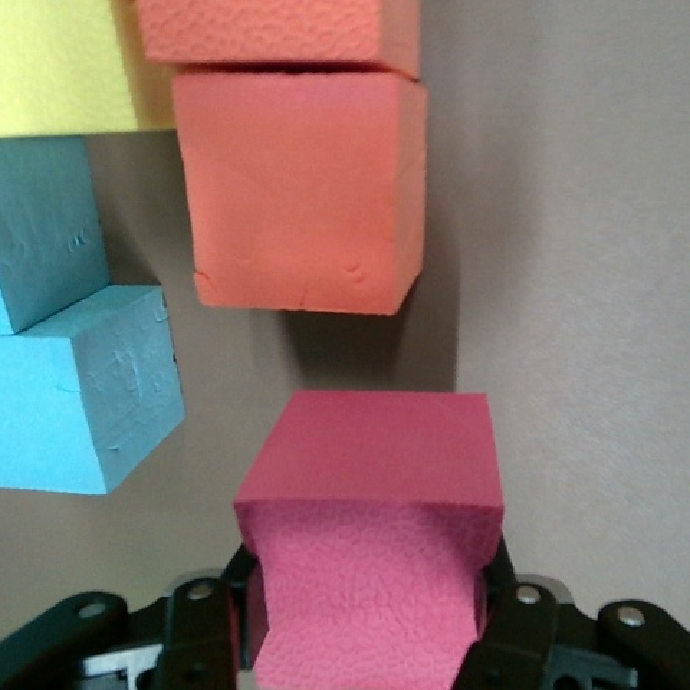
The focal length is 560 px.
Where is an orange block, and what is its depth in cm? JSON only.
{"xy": [305, 164], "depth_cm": 14.1}
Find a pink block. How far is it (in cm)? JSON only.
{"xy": [370, 499], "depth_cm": 12.3}
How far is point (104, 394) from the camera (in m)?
0.194
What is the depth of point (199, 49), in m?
0.132
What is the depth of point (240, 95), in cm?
13.6
